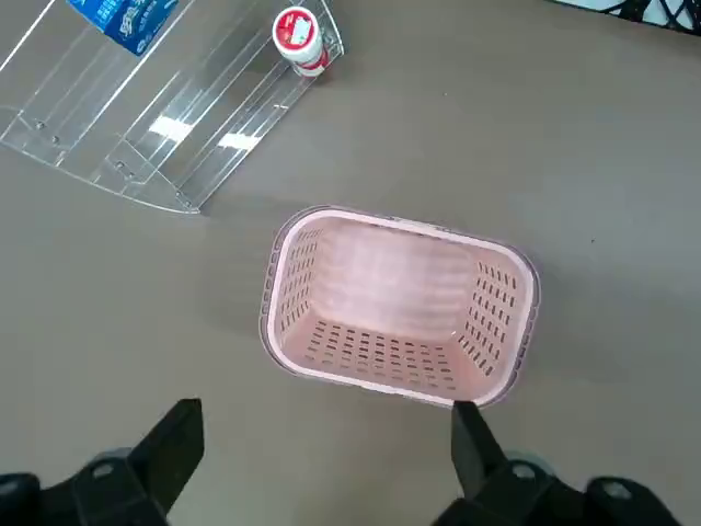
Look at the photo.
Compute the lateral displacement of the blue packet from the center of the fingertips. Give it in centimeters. 19.8 left
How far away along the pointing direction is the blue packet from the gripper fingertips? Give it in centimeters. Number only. 24.1
